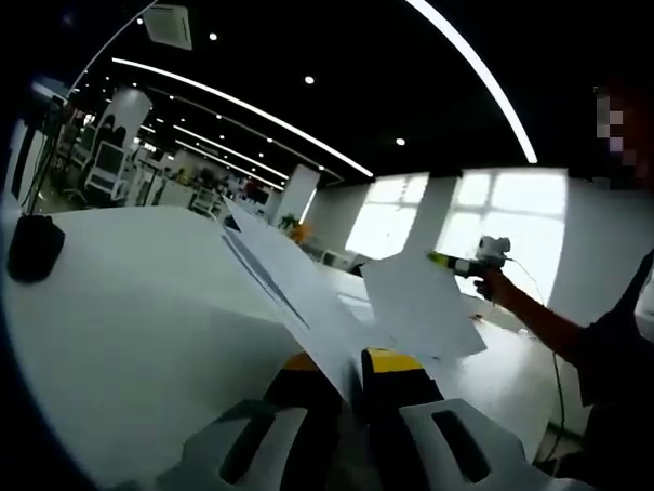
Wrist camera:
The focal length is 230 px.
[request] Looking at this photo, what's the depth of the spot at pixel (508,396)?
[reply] The spot at pixel (508,396) sits about 22.1 centimetres away.
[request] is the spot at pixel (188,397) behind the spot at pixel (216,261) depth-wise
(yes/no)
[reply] No
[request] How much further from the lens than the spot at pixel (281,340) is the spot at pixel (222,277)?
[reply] 12.8 centimetres farther.
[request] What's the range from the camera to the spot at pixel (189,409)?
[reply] Approximately 9.0 centimetres.
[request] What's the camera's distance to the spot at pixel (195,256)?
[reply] 41.2 centimetres or so.
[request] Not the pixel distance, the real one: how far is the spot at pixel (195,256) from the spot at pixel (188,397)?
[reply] It's about 36.8 centimetres.
